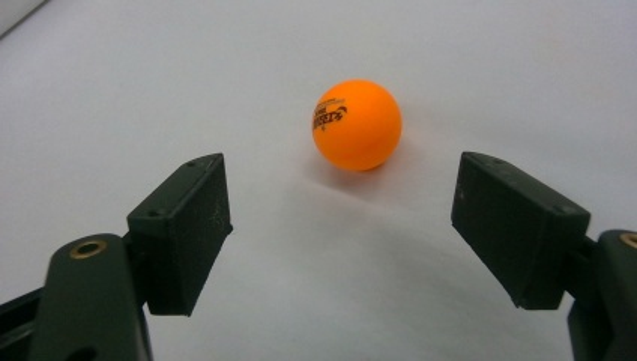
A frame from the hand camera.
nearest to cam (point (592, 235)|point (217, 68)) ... Point (592, 235).
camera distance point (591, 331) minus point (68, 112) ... -17 centimeters.
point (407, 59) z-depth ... 19 centimeters.
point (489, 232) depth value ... 9 centimeters.
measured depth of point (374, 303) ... 13 centimeters.
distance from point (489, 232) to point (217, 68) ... 20 centimeters.
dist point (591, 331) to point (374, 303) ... 7 centimeters.
